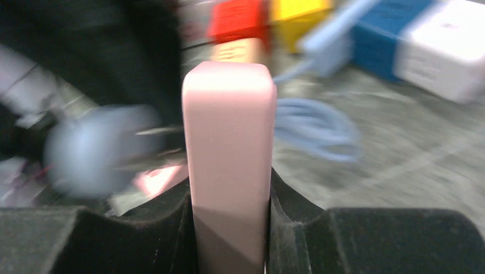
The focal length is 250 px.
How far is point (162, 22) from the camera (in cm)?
12.1
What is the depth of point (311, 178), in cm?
27.1
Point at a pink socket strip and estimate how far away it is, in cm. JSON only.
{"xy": [229, 88], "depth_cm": 6.8}
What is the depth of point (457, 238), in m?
0.031
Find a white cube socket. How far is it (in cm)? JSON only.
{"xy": [440, 54], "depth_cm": 19.9}
